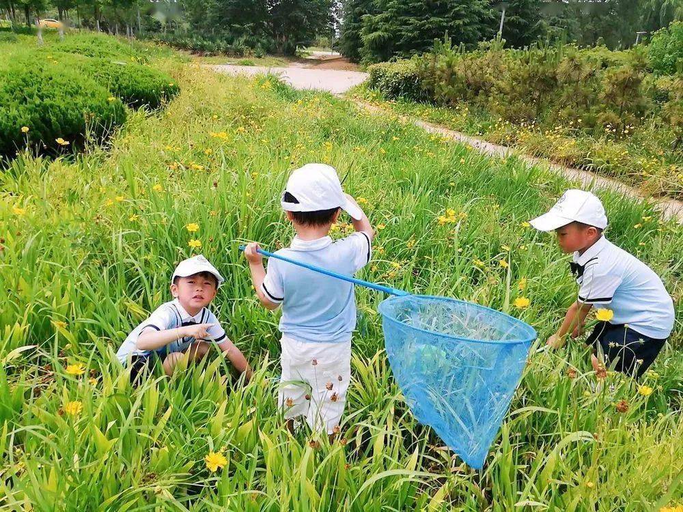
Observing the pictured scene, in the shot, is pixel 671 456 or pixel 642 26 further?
pixel 642 26

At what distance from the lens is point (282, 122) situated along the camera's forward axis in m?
6.05

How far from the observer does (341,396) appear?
188 cm

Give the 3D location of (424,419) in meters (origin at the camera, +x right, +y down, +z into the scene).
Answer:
(0.29, 0.58, 1.75)

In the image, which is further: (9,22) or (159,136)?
(9,22)

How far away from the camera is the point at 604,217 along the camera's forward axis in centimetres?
239

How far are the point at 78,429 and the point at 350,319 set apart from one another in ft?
3.27

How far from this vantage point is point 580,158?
21.9ft

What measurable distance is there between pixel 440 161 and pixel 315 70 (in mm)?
22887

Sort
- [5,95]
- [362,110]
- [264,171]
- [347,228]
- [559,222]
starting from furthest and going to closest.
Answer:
[362,110] → [5,95] → [264,171] → [347,228] → [559,222]

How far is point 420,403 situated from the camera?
1.72m

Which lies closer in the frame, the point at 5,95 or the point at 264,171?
the point at 264,171

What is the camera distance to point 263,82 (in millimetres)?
11570

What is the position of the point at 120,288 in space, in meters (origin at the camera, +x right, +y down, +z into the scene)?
(-1.07, 0.16, 2.39)

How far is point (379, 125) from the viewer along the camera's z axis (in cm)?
694

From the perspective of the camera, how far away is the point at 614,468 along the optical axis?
5.10 ft

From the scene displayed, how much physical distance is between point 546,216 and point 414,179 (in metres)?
1.98

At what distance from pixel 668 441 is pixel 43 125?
5010 mm

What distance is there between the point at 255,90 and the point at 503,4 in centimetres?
2437

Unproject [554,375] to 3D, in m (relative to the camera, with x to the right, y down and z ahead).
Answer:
(0.87, 0.49, 2.02)

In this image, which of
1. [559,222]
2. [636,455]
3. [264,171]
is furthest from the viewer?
[264,171]

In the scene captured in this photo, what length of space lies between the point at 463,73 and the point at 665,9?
1354 inches

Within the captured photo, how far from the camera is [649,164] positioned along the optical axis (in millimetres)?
5910
